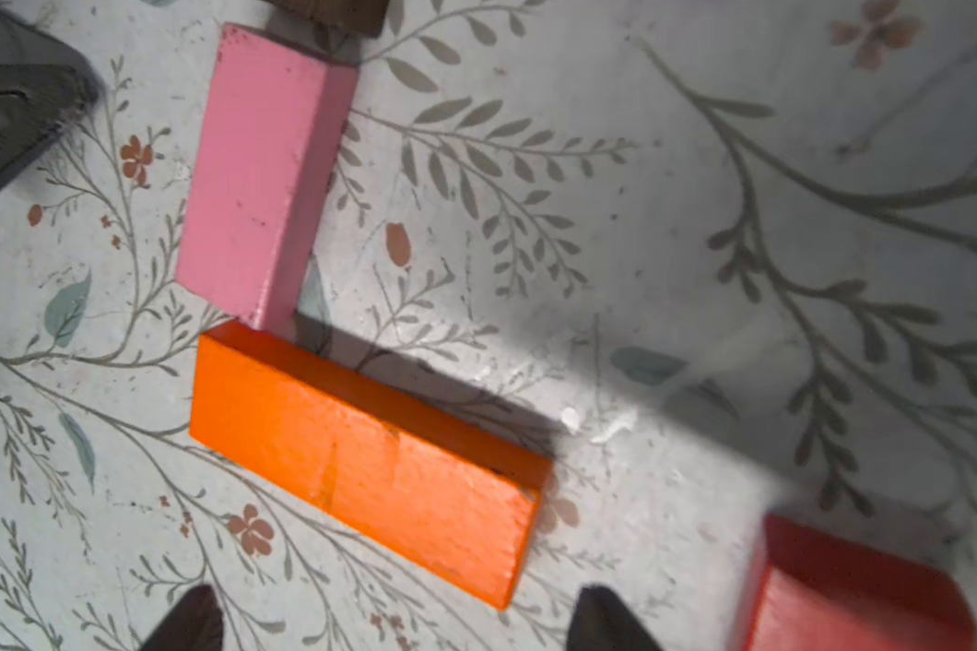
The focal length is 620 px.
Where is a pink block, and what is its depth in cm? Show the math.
Pixel: (281, 95)
Edges: (225, 310), (292, 48)
Apparent size = √((292 − 225)² + (310 − 48)²) = 270 px
Physical size ≈ 5.9 cm
Distance = focal length × physical size / apparent size = 620 × 5.9 / 270 = 13.5 cm
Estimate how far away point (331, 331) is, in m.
0.156
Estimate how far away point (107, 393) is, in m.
0.197
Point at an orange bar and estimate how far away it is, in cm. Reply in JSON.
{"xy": [410, 475], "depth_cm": 13.4}
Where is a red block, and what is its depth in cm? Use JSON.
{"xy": [853, 629], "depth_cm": 10.1}
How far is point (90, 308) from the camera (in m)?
0.193
